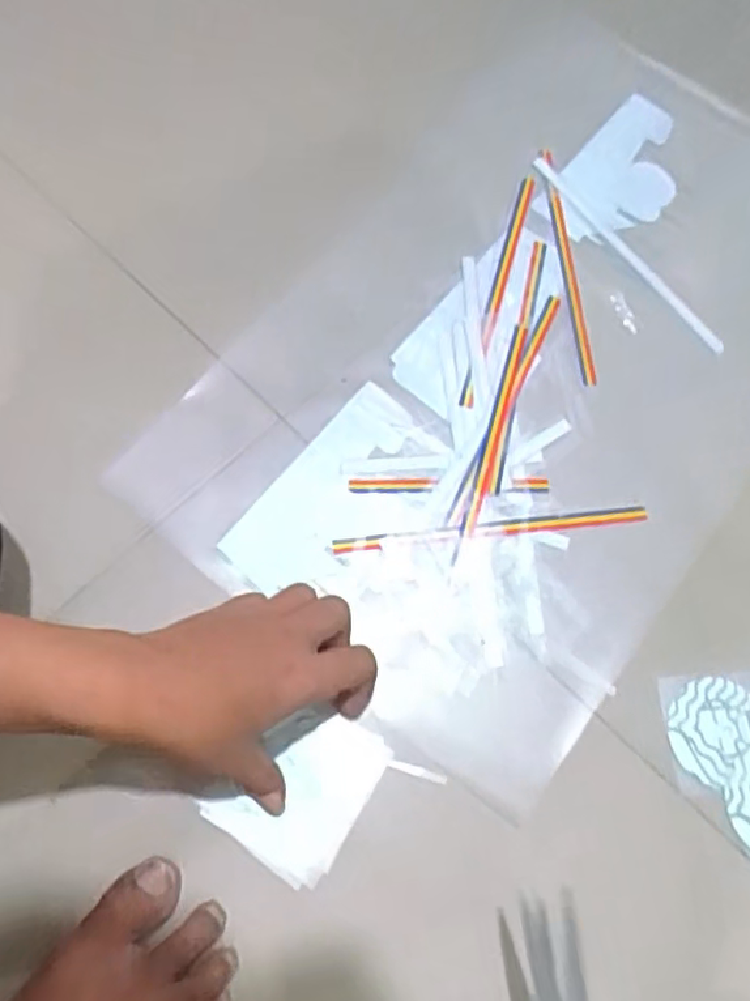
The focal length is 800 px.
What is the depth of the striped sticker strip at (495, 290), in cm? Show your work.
Edges: (531, 174), (463, 407)
Actual size ≈ 19.2 cm
Apparent size = √((531 - 463)² + (407 - 174)²) = 243 px
Depth = focal length · actual size / apparent size = 800 · 19.2 / 243 = 63.2 cm
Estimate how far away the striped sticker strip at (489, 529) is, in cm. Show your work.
Edges: (330, 547), (647, 515)
Actual size ≈ 22.2 cm
Apparent size = √((647 - 330)² + (547 - 515)²) = 319 px
Depth = focal length · actual size / apparent size = 800 · 22.2 / 319 = 55.7 cm
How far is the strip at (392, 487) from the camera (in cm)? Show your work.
Edges: (348, 486), (436, 484)
Actual size ≈ 6.3 cm
Apparent size = √((436 - 348)² + (486 - 484)²) = 88 px
Depth = focal length · actual size / apparent size = 800 · 6.3 / 88 = 57.3 cm
